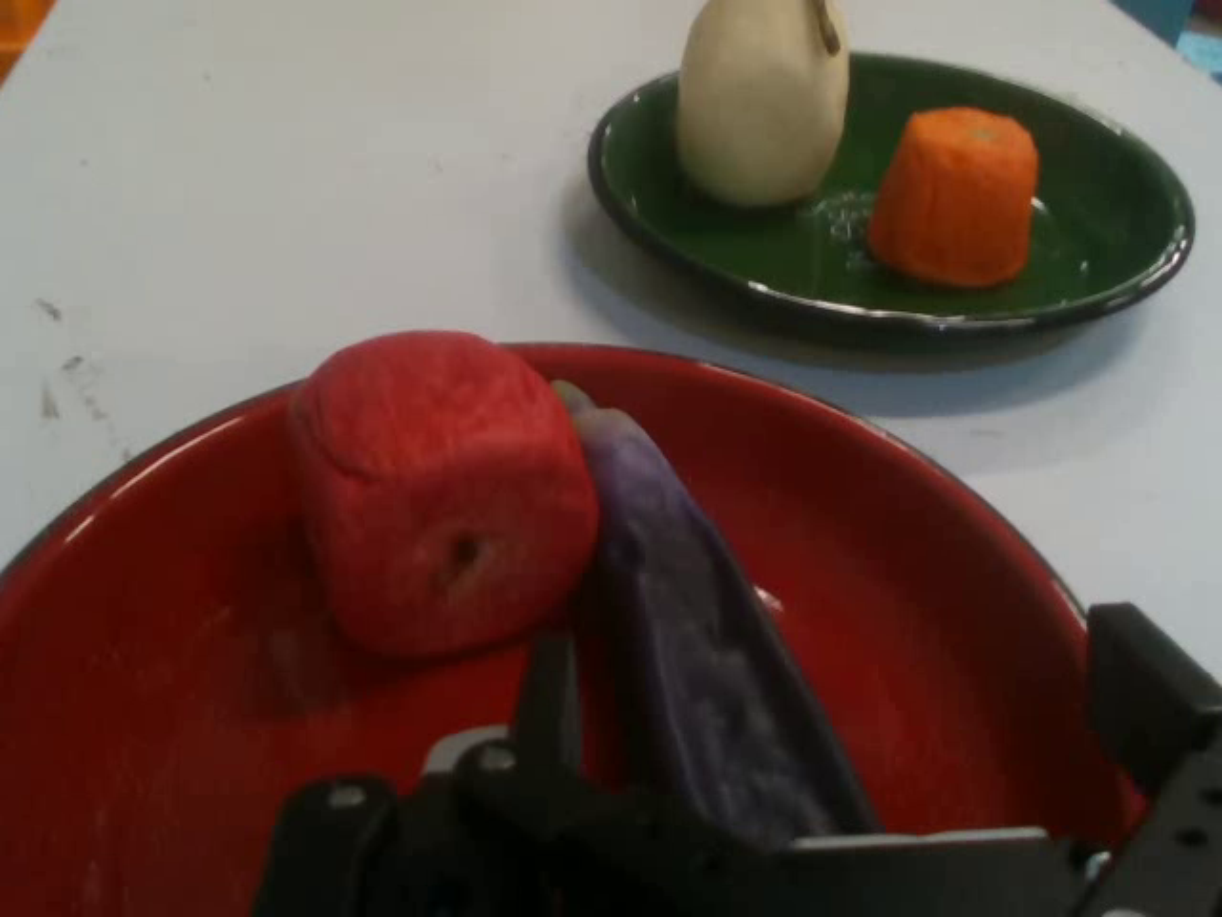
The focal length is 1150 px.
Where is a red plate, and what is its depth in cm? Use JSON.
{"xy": [919, 574], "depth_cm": 29.1}
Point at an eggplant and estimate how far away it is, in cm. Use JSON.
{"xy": [699, 648], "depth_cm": 24.7}
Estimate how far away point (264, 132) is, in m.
0.505
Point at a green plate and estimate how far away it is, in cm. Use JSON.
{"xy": [1117, 209], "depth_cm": 44.6}
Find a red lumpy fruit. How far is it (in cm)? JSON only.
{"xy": [443, 488], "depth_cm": 25.1}
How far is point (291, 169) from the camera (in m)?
0.479
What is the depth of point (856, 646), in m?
0.286
